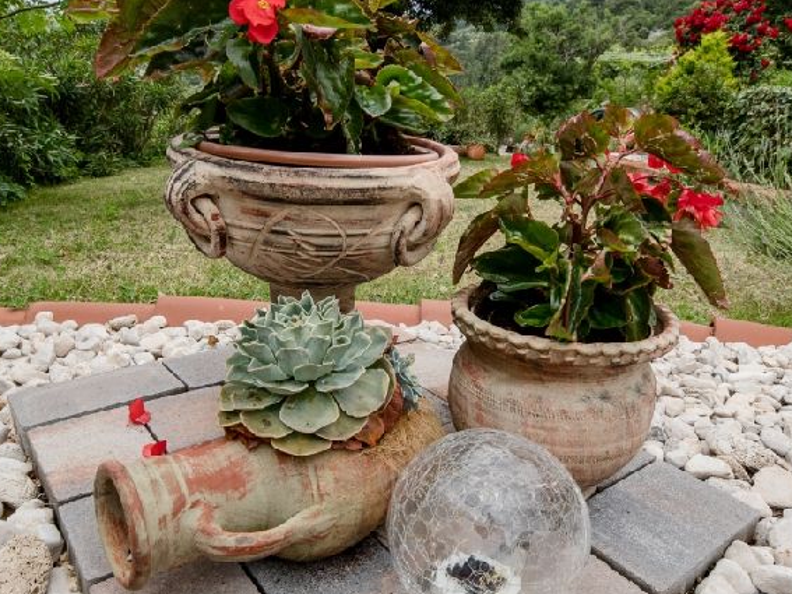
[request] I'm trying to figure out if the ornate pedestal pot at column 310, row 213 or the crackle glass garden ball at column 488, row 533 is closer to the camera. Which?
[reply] crackle glass garden ball
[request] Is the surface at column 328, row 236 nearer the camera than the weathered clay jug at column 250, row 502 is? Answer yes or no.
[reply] No
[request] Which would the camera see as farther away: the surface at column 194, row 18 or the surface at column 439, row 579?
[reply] surface at column 194, row 18
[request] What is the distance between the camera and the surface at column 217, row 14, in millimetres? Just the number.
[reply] 871
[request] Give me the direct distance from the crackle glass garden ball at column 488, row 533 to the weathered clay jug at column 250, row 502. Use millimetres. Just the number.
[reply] 225
